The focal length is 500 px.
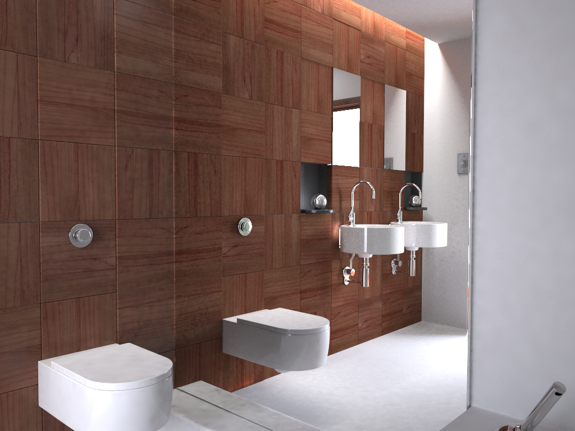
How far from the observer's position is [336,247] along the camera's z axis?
1726 millimetres

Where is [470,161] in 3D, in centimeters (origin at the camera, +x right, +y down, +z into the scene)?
(51, -15, 140)

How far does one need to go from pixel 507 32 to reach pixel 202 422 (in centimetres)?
179

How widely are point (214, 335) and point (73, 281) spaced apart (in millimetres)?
628

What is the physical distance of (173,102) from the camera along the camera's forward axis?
2358mm

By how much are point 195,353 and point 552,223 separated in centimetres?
162

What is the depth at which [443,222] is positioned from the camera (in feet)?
4.78

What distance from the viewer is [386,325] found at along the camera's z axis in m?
1.60

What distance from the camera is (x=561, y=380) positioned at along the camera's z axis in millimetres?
1275

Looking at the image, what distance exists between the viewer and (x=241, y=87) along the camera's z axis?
2037mm

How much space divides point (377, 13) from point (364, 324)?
1.01 meters

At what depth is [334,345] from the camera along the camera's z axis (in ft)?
5.71

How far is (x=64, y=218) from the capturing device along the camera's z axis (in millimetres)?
1999

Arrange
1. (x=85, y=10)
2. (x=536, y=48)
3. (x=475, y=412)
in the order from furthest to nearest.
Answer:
(x=85, y=10) → (x=475, y=412) → (x=536, y=48)

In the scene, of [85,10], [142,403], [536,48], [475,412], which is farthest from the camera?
[85,10]

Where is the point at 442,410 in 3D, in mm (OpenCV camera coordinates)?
(459, 577, 1474)

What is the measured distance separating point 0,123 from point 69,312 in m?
0.78

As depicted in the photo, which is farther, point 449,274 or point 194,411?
point 194,411

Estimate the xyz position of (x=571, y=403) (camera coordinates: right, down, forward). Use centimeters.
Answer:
(72, 48, 126)

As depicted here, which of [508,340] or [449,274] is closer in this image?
[508,340]

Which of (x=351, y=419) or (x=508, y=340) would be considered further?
(x=351, y=419)

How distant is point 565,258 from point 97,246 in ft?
5.67

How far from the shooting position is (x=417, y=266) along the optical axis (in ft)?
4.98
